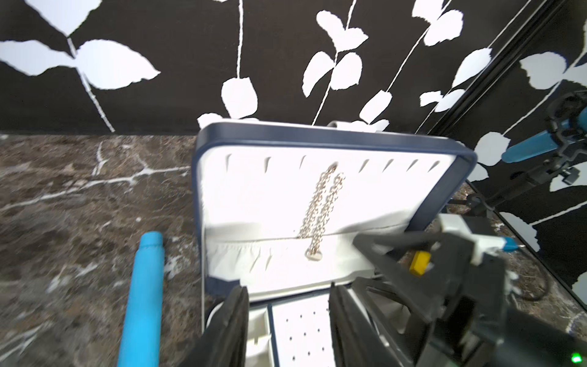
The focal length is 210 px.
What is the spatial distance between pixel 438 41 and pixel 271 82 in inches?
14.82

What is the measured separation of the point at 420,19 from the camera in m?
0.40

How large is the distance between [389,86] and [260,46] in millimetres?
326

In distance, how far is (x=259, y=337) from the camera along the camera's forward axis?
0.19 metres

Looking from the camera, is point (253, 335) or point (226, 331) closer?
point (226, 331)

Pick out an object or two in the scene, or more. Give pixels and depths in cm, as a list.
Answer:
- jewelry box (318, 133): 15.0 cm

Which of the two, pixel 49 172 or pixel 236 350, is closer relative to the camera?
pixel 236 350

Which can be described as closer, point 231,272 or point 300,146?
point 300,146

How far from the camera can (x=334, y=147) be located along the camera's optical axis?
0.481ft

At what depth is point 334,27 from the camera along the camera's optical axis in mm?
369

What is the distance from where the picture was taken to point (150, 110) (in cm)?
39.1

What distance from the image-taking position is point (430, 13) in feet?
1.30

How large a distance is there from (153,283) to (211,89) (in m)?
0.31

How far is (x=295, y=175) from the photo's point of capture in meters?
0.16

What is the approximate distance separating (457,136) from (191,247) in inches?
31.48

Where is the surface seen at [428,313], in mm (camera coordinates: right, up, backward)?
(87, -79, -127)

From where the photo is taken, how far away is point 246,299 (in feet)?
0.30

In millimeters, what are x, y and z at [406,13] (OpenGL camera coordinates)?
(221, 289, -385)
